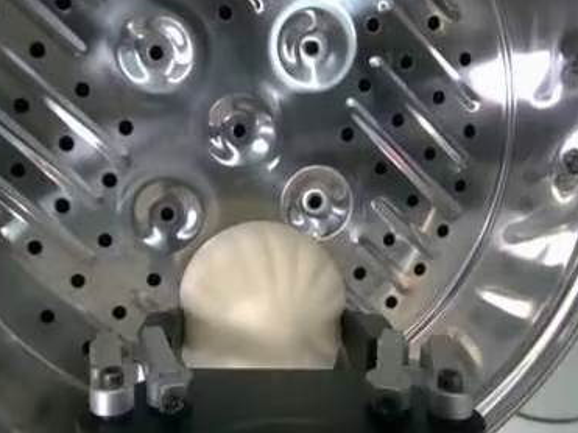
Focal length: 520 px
The spot at pixel <472, 218> vs the spot at pixel <41, 59>: is the first one farther from the camera? Write 1 for yes and 0 for no. 1
Measure the spot at pixel <472, 218> to the spot at pixel <359, 44>, straight line. 0.107 m.
How far is the spot at pixel <17, 161> from me, looking through this camera? 0.219 m.
Which is farther from the spot the photo was taken from, the spot at pixel <55, 215> or the spot at pixel <385, 309>? The spot at pixel <385, 309>.
Depth to the spot at pixel <359, 44>, please. 0.247 m.
